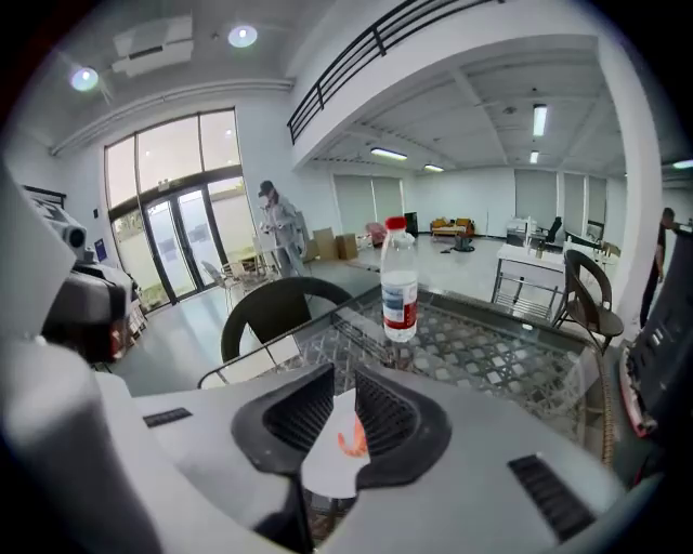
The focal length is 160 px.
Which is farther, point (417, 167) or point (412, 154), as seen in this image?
point (417, 167)

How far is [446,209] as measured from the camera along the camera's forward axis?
5208mm

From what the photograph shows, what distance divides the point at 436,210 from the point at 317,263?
4961 mm

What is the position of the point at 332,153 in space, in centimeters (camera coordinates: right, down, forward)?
(-32.1, -296.0, 316.0)

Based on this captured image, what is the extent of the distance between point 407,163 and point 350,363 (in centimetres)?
587.7

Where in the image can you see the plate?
(331, 460)

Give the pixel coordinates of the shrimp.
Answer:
[352,437]

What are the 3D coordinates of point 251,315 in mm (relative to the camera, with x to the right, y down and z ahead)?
(-398, 137, 622)

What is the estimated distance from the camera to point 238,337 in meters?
0.535

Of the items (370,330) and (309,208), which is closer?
(370,330)

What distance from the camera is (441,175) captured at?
15.760 ft

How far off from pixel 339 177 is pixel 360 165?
2.700 feet

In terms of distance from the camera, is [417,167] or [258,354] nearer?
[258,354]

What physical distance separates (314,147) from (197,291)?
4050 mm

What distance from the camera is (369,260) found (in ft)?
13.176

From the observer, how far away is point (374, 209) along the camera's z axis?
16.686 ft

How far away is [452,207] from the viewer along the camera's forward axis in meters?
5.029

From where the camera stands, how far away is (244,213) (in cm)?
326.1

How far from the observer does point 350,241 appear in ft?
14.085
